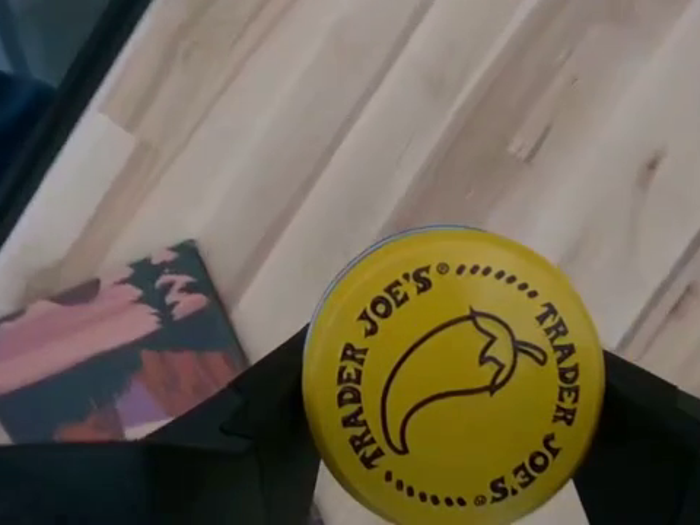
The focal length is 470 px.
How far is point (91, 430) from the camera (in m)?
0.297
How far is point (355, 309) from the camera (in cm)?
7.3
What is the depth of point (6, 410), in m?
0.290
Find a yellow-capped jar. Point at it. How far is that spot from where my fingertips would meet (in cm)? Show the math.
Where the fingertips would meet: pixel (441, 347), depth ≈ 10.9 cm
Yellow-capped jar: pixel (454, 371), depth ≈ 7.2 cm
Ahead = object depth - fingertip depth = 7.2 - 10.9 = -3.7 cm
Right of the fingertips ≈ -0.2 cm
Down from the fingertips ≈ -0.3 cm
Total distance = √(ahead² + right² + down²) = √((-3.7)² + (-0.2)² + (-0.3)²) = 3.7 cm
